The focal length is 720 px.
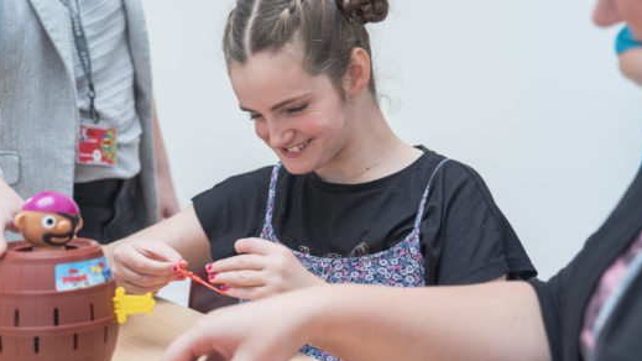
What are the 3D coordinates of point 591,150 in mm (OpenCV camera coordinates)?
(710, -79, 1897)

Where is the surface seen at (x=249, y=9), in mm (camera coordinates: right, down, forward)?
(-125, -297, 1240)

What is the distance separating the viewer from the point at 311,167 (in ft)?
3.92

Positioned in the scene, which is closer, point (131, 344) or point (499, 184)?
point (131, 344)

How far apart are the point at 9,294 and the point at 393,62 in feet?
5.78

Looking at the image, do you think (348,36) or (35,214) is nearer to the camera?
(35,214)

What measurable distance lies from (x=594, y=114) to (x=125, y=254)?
1348 millimetres

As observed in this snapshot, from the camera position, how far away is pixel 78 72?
1389 mm

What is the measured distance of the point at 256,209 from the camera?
4.38 feet

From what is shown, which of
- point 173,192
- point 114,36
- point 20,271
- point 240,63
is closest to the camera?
point 20,271

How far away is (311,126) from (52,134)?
535mm

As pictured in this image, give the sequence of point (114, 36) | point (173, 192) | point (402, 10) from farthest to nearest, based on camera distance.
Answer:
point (402, 10), point (173, 192), point (114, 36)

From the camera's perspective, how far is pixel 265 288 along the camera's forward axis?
2.90 feet

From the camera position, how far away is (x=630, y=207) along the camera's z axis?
62 cm

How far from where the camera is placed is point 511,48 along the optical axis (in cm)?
203

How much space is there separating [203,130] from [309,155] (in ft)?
4.76

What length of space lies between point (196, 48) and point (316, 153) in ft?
4.89

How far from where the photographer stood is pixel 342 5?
1246mm

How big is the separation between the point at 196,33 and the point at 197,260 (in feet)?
4.61

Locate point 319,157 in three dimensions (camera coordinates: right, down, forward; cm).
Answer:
(0, -4, 120)

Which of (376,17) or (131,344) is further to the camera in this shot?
(376,17)

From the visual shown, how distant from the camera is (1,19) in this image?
1.29m

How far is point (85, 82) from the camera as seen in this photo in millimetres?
1405
